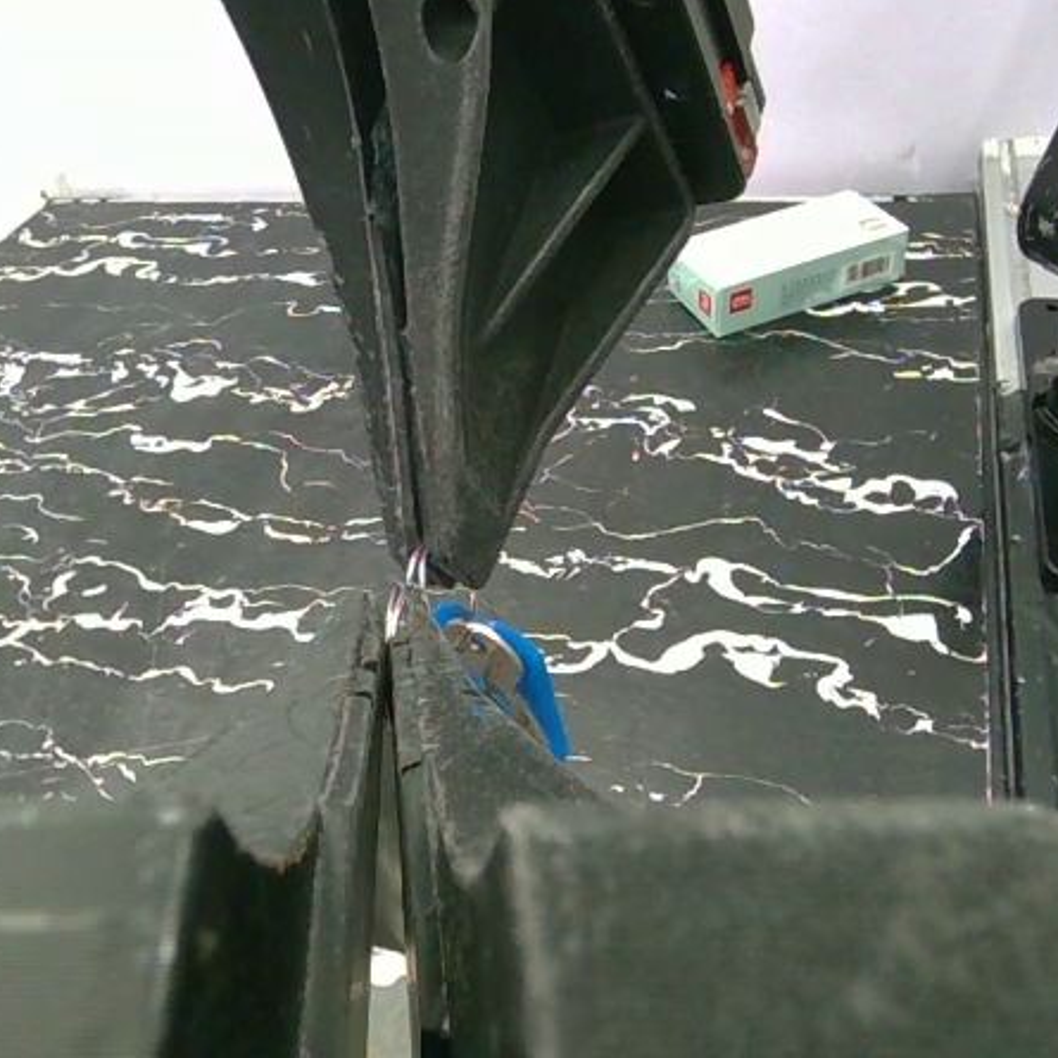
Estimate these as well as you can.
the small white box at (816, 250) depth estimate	54.4 centimeters
